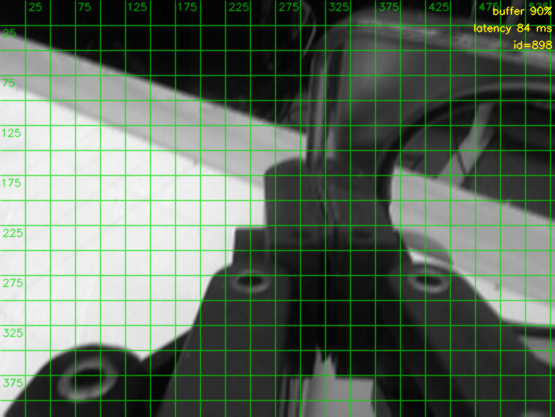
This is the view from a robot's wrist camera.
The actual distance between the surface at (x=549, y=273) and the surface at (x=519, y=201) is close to 1.240 m.
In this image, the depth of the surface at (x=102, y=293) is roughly 0.250 m.
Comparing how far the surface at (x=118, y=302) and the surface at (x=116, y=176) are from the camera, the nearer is the surface at (x=118, y=302).
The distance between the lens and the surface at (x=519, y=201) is 1.413 m.
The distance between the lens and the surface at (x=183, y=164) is 0.339 m.
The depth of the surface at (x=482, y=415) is 0.051 m.
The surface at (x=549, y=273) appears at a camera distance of 0.290 m.
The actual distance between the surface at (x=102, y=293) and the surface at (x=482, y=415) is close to 0.228 m.
